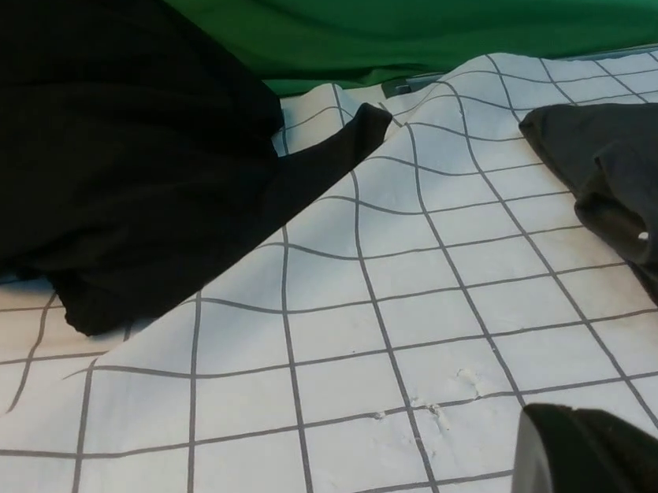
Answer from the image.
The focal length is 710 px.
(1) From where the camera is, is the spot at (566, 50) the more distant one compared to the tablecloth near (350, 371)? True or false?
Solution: true
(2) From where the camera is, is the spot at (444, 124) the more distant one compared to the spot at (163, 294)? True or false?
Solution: true
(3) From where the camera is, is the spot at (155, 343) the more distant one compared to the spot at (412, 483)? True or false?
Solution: true
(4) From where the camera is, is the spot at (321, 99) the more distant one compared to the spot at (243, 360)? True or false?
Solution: true
